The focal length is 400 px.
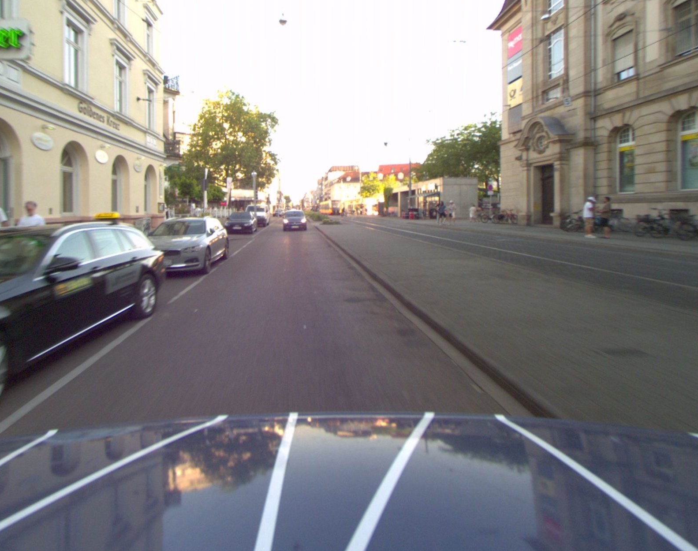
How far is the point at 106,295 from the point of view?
4622 mm

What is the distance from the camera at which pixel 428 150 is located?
7003cm

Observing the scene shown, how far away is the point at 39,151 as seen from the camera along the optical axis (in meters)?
9.97

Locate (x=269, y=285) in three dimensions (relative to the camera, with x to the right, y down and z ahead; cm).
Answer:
(-182, 22, 892)

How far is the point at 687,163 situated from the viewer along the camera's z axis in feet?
64.5

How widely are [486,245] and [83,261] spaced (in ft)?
49.4

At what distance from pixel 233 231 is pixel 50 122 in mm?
13947

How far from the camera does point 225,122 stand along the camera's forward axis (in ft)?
145

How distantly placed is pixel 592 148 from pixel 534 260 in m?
15.1

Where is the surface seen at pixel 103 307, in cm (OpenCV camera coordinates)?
(-297, 41, 459)

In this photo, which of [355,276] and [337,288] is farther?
[355,276]

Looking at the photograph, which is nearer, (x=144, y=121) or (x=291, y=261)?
(x=291, y=261)

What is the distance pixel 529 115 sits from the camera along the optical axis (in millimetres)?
28330

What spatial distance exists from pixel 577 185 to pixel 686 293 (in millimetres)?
18381

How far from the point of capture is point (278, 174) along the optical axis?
57.1m

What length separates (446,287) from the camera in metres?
7.80

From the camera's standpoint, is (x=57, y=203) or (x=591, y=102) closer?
(x=57, y=203)

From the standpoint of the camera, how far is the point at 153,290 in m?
6.00

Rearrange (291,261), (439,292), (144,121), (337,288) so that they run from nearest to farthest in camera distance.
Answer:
(439,292), (337,288), (291,261), (144,121)

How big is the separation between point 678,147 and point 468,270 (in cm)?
1643

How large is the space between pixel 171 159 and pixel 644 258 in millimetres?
21003

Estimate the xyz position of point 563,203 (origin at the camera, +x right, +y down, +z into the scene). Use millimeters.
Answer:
(12354, -4370, 25214)

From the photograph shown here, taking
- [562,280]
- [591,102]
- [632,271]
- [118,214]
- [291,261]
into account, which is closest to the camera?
[562,280]
